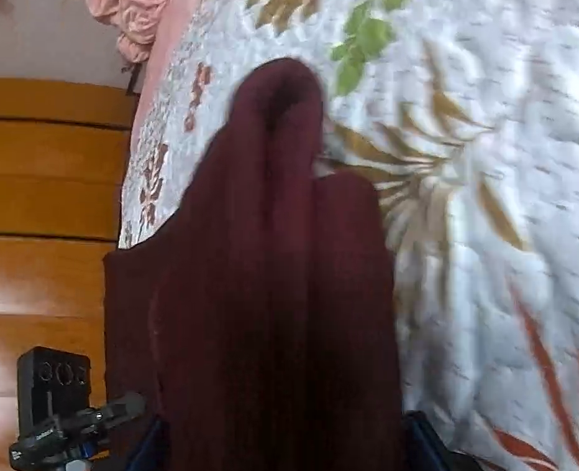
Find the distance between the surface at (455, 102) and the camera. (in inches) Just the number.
4.0
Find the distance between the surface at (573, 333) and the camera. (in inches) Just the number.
2.5
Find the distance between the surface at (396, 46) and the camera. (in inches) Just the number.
5.0
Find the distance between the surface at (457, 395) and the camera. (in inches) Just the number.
3.4
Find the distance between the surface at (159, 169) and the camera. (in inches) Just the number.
18.6
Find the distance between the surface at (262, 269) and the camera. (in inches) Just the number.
4.1
